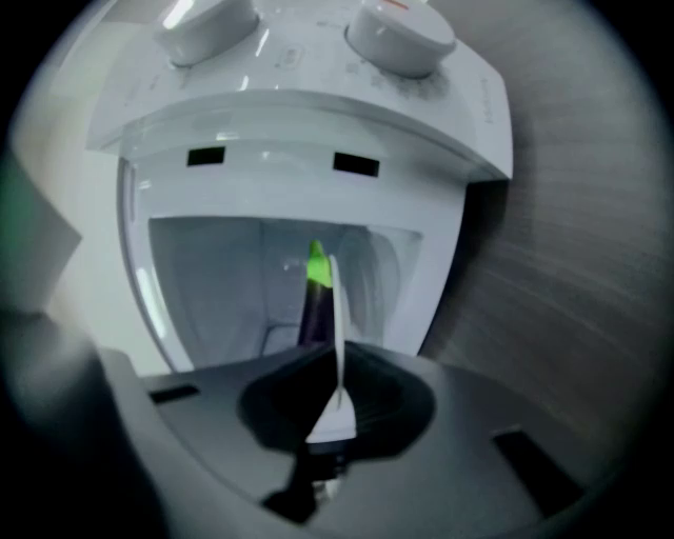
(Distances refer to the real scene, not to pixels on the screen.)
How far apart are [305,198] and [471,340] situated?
0.475 ft

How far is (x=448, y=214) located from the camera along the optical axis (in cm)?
8.9

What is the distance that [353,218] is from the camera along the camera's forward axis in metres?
0.081

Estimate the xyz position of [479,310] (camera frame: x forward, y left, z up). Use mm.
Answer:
(89, -99, -30)

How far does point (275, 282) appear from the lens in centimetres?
33.0

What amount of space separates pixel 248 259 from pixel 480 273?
315mm

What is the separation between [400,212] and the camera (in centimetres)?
8.4

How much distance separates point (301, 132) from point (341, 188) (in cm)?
3.2

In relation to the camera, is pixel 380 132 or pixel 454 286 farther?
pixel 454 286

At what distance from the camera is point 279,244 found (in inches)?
12.08

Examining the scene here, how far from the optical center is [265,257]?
30.6cm

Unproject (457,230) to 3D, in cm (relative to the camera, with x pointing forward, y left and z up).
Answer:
(9.5, -8.2, 2.6)

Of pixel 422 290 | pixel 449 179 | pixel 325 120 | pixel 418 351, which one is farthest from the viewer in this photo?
pixel 418 351

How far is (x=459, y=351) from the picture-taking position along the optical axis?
0.326 feet

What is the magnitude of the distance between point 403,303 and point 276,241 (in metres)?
0.270

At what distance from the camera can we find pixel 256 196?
2.65 inches

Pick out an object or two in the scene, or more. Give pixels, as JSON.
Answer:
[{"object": "eggplant", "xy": [313, 307]}, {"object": "white microwave", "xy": [295, 116]}, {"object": "white plate", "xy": [339, 316]}]

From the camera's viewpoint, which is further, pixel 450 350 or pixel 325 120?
pixel 450 350
